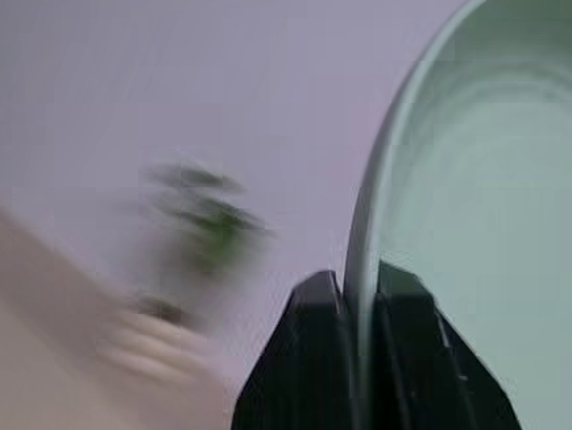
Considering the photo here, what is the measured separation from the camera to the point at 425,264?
0.117 meters

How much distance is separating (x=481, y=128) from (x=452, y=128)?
0.038 feet

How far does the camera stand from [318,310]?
0.072 meters

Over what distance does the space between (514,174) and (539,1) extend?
0.144 feet

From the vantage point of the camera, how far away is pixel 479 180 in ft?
0.438

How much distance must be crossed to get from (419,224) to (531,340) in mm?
45

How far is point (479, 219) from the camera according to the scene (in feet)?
0.427

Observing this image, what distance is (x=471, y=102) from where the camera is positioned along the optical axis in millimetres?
134

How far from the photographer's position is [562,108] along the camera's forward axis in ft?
0.503

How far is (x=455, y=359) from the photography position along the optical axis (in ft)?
0.215

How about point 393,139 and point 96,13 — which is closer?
point 393,139

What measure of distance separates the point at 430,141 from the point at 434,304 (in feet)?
0.204

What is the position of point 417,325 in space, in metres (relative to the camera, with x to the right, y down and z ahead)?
(0.018, 0.015, 0.069)

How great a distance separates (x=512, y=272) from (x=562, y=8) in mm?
72

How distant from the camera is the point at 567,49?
5.86 inches

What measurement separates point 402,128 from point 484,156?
0.184 ft

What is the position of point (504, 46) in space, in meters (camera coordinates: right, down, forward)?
(0.057, -0.043, 0.136)

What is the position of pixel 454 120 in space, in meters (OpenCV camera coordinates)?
(0.042, -0.023, 0.131)

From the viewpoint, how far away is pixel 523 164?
0.143m
